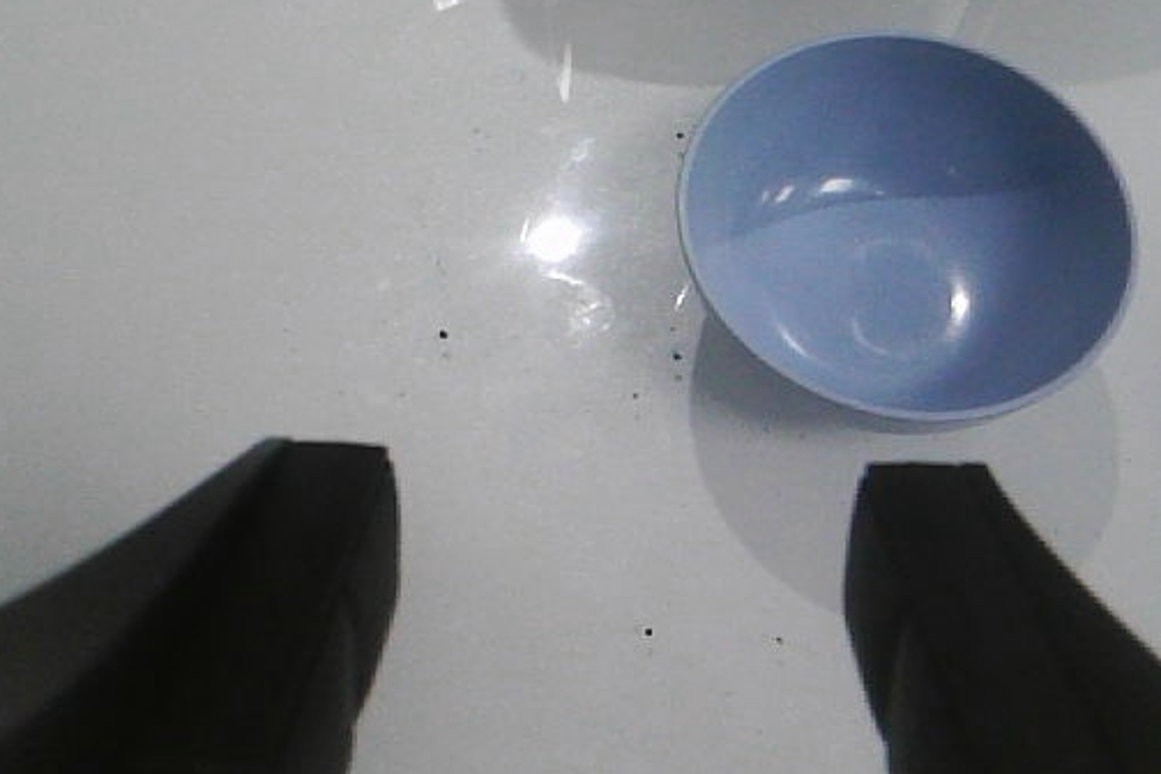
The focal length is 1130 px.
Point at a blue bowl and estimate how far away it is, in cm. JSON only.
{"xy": [906, 229], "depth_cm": 39.5}
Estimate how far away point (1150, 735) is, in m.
0.076
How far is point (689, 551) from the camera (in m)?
0.341
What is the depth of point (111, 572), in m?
0.086
